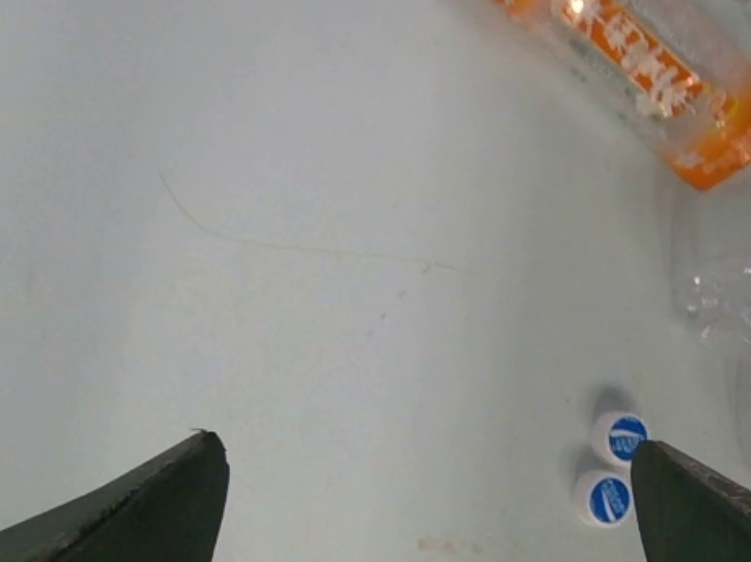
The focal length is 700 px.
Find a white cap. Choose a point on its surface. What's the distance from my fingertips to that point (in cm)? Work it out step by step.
Where the fingertips would meet: at (423, 454), depth ≈ 14.9 cm
White cap: at (600, 491), depth ≈ 37.4 cm
Forward = object depth − fingertip depth = 37.4 − 14.9 = 22.5 cm
Right of the fingertips ≈ 9.1 cm
Down from the fingertips ≈ 4.6 cm
Distance = √(forward² + right² + down²) = √(22.5² + 9.1² + 4.6²) = 24.7 cm
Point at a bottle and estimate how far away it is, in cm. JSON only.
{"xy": [657, 61], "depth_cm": 35.6}
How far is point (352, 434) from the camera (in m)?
0.352
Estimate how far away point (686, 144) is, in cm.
37.4
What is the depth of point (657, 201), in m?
0.413
